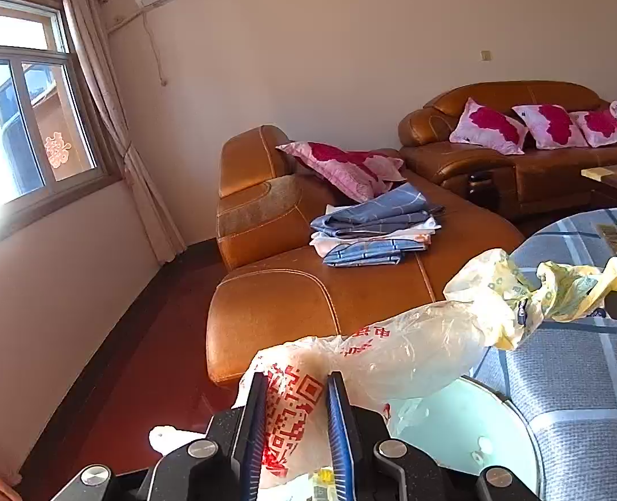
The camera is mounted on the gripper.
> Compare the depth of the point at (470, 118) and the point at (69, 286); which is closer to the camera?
the point at (69, 286)
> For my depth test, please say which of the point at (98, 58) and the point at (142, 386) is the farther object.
the point at (98, 58)
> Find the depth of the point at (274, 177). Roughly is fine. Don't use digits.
one hundred thirty-eight centimetres
